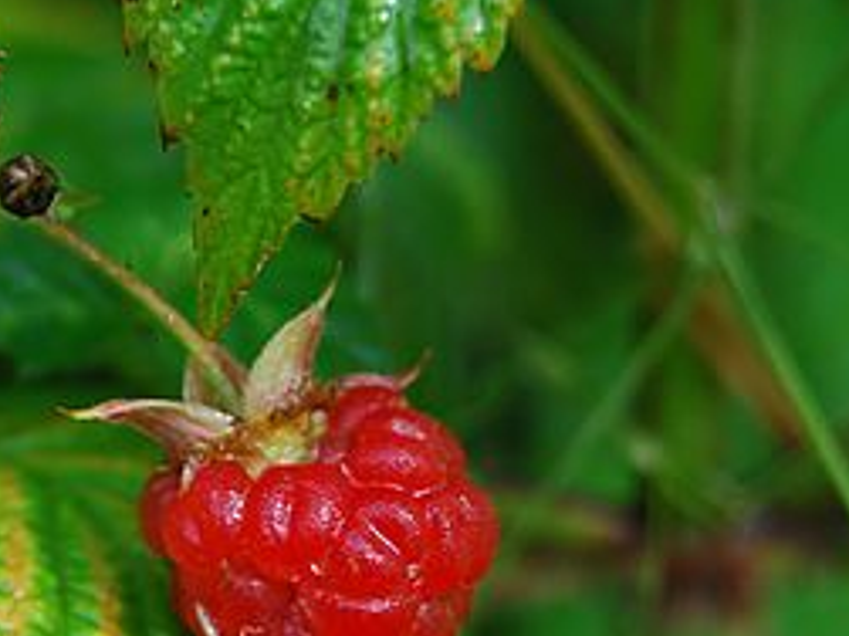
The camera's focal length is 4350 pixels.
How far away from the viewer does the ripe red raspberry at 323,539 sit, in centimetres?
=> 19.3 cm or so.
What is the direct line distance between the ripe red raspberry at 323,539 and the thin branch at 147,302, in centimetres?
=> That's roughly 1.4 cm.
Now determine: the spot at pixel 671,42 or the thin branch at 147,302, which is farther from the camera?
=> The spot at pixel 671,42, I'd say.
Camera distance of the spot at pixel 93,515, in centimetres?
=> It's 20.7 cm away.
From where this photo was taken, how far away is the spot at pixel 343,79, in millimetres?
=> Looks like 187 mm.
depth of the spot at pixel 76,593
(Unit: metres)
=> Around 0.199 m.
